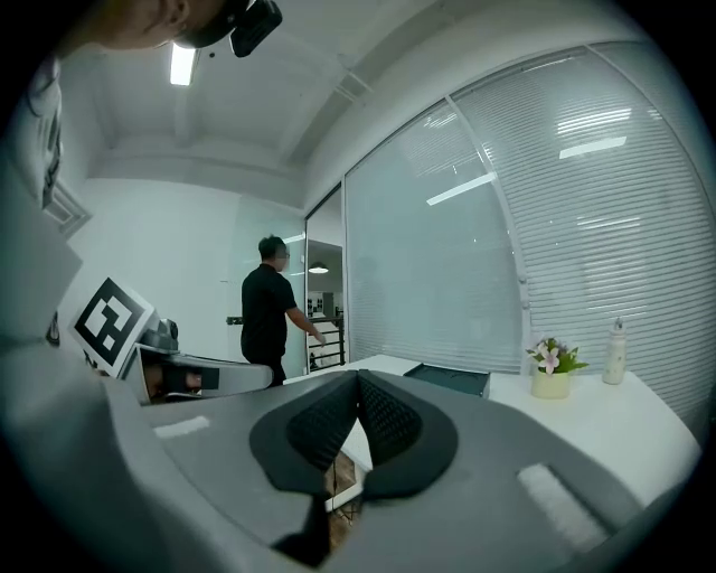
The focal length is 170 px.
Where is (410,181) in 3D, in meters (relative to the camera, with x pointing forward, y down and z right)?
(0.957, -0.653, 0.320)

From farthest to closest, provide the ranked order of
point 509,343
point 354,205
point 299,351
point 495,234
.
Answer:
point 299,351
point 354,205
point 495,234
point 509,343

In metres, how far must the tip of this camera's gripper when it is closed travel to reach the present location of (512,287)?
0.761

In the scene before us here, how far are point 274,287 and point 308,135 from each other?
2.447 metres

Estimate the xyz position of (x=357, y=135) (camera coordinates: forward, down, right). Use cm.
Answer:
(141.2, -152.9, -2.3)

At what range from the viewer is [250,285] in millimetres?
1062

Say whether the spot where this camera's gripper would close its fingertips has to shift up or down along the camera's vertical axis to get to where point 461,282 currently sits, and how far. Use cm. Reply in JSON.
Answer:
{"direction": "up", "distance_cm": 6.2}

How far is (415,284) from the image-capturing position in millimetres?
909

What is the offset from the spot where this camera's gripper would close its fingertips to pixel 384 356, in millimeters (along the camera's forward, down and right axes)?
(882, 390, 158)

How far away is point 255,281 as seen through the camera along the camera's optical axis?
1.067 meters

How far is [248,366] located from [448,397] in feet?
0.572

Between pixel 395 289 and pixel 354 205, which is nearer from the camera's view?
pixel 395 289

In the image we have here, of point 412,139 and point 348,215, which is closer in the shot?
point 412,139

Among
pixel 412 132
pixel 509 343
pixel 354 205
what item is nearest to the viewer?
pixel 509 343

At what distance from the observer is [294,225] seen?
2096 mm

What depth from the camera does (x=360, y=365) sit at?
0.837 meters

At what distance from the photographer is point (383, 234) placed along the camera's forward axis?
1114mm

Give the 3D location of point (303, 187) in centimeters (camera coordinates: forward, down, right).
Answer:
(236.3, -151.6, -87.4)

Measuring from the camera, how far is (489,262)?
62.2cm

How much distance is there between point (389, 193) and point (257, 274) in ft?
3.592

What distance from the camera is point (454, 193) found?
2.433 ft

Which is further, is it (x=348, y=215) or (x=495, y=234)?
(x=348, y=215)

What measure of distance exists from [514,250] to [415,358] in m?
0.716

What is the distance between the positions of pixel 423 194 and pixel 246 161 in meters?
2.636

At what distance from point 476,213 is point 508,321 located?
501mm

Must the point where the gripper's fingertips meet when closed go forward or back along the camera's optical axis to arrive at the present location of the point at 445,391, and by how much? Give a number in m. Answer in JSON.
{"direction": "back", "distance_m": 0.040}

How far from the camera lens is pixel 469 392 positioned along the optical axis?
36.3 cm
